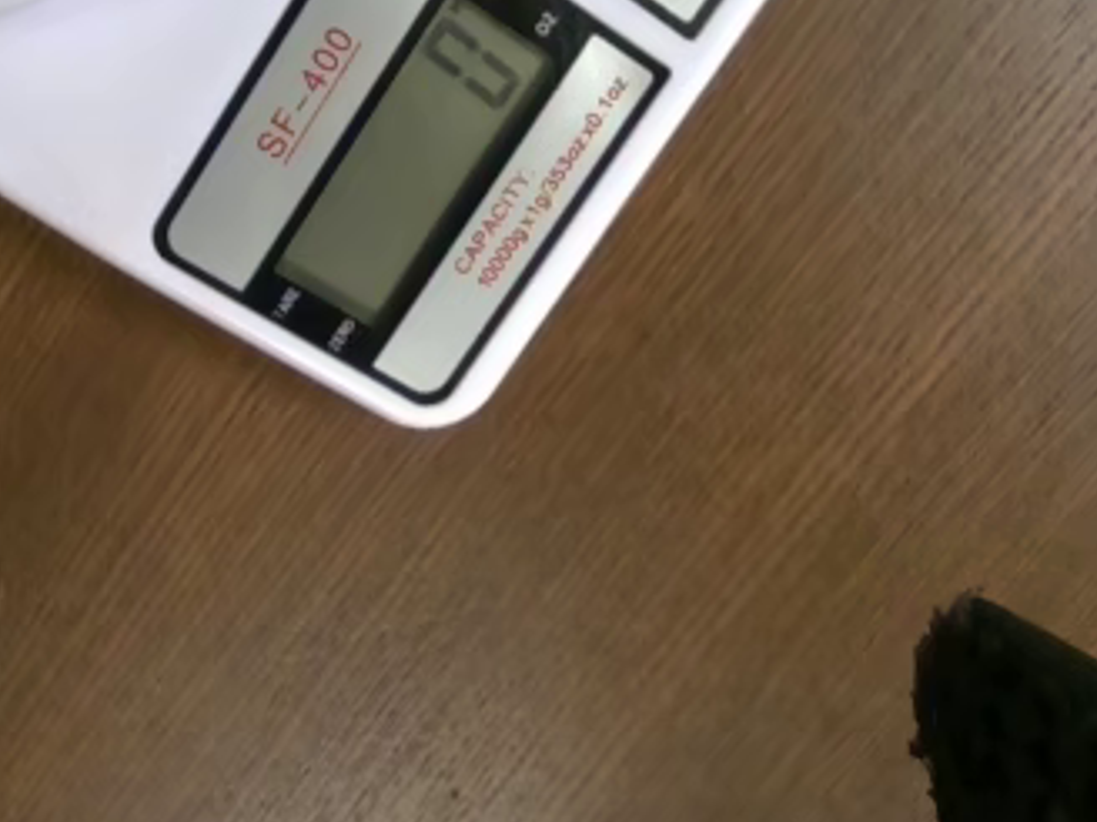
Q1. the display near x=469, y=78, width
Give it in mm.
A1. 19 mm

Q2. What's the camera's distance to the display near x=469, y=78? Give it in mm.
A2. 170 mm

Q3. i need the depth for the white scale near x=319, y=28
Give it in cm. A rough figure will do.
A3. 17 cm

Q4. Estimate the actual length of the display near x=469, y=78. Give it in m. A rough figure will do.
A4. 0.05 m

